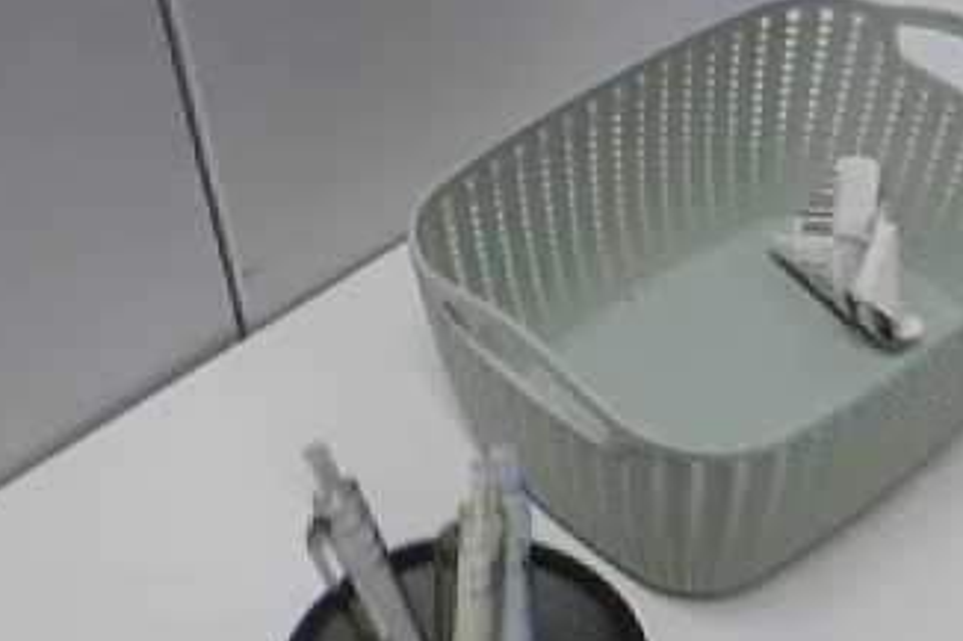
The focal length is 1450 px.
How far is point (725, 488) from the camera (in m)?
0.391
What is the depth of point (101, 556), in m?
0.456
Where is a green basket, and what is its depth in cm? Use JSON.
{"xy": [615, 205], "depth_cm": 52.2}
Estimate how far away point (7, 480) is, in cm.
47.5
